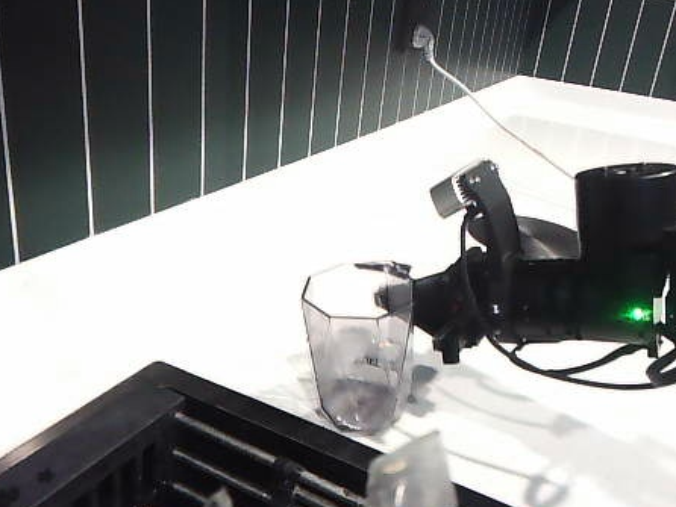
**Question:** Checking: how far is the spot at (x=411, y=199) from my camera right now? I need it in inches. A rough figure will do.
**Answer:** Estimated at 39 inches.

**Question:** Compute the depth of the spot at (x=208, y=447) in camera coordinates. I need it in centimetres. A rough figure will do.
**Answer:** 49 centimetres.

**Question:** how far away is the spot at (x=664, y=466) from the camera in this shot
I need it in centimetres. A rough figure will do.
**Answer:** Its depth is about 50 centimetres.

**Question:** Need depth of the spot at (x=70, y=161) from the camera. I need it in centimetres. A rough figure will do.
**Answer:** 58 centimetres from the camera.

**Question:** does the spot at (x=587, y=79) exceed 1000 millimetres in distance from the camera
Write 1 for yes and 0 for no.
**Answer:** 1

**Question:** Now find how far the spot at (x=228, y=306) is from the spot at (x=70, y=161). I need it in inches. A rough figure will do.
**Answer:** They're about 7 inches apart.

